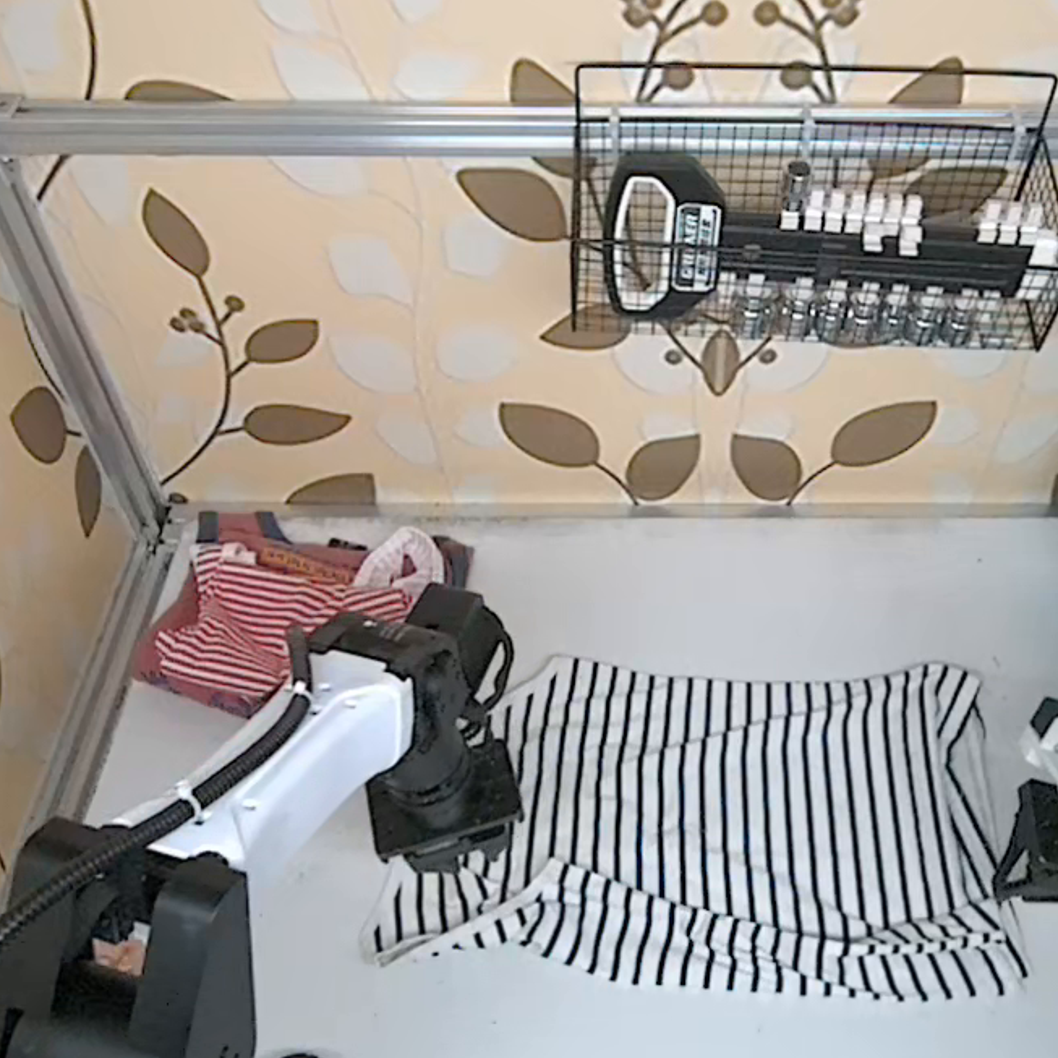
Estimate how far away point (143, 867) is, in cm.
50.1
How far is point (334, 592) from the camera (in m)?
1.126
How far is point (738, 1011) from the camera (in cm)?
90.8
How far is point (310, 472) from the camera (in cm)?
123.4
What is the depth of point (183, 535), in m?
1.216
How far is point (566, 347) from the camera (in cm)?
110.6
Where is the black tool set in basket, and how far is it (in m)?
(989, 274), 0.848 m
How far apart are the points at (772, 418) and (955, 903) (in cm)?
49.8
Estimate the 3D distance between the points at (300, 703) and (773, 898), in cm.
49.1
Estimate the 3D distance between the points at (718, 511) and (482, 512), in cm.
25.0
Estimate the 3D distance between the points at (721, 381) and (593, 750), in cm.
37.8
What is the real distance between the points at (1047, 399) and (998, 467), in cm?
9.0
